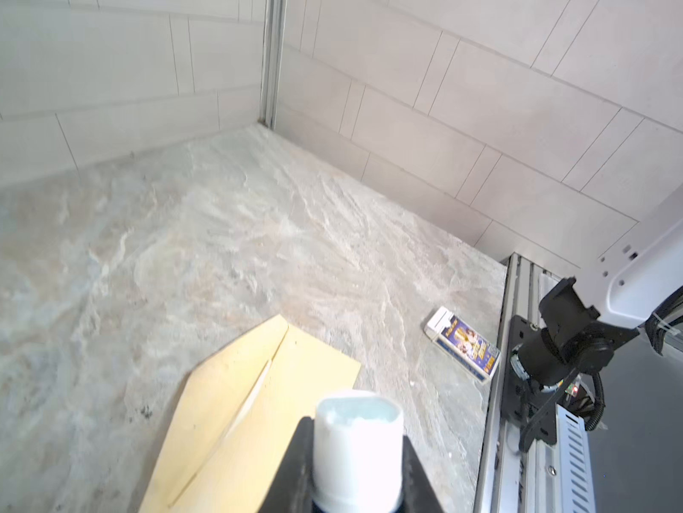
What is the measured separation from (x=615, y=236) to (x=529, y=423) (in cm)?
44.7

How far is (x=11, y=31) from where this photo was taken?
0.389 m

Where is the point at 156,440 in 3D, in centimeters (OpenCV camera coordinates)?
(-17.3, 16.1, 26.1)

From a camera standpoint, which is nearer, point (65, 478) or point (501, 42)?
point (65, 478)

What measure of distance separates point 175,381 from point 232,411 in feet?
0.228

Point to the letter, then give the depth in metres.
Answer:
[255, 393], 0.312 metres

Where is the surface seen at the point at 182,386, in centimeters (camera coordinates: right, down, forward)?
(-16.9, 12.9, 29.9)

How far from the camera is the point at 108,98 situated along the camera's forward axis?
20.04 inches

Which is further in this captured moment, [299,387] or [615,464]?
[615,464]

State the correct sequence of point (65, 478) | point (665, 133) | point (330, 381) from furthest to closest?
point (665, 133) > point (330, 381) > point (65, 478)

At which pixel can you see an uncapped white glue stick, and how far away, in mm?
[357, 448], 63 mm

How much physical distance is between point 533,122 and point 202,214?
634mm

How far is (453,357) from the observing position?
0.415 meters

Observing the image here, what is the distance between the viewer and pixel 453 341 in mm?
417

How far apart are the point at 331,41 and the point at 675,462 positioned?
3.050ft

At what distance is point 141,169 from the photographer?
0.528 metres

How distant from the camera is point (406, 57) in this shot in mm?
620

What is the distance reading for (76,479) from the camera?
229 millimetres

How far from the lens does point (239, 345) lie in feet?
1.110
